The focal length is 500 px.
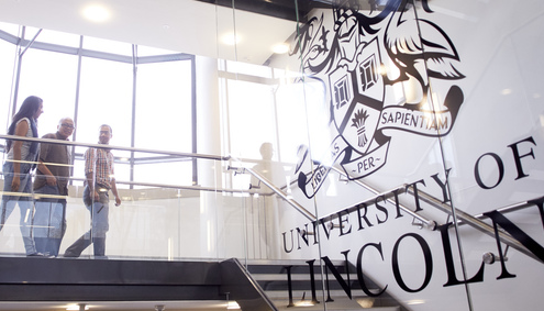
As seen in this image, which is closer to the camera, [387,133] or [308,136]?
[387,133]

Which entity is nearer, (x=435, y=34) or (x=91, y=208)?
(x=435, y=34)

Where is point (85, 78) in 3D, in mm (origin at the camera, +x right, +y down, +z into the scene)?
(-3937, -1619, 10327)

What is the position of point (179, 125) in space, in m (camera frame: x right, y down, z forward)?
(-1.96, -0.63, 10.57)

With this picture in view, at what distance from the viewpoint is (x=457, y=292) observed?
2.14m

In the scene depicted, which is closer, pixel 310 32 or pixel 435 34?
pixel 435 34

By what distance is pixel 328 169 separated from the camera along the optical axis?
3.18m

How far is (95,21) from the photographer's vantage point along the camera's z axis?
677 cm

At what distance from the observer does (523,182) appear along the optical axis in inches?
76.1

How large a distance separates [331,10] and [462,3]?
3.62 feet

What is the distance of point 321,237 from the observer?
3163mm

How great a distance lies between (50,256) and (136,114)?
6.12m

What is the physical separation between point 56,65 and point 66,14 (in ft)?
13.0

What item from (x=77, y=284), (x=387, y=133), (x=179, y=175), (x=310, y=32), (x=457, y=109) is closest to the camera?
(x=457, y=109)

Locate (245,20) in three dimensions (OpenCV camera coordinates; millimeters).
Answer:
(-269, -1368, 5053)

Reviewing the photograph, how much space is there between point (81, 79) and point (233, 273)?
23.4 ft

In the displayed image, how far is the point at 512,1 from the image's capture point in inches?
82.0

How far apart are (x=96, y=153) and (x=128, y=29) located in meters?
2.32

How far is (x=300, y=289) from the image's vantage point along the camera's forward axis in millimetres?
3350

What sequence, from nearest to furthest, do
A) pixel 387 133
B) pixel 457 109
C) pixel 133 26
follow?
pixel 457 109 → pixel 387 133 → pixel 133 26

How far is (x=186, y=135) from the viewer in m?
10.5

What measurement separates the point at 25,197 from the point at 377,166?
12.2 ft

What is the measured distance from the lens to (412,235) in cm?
244
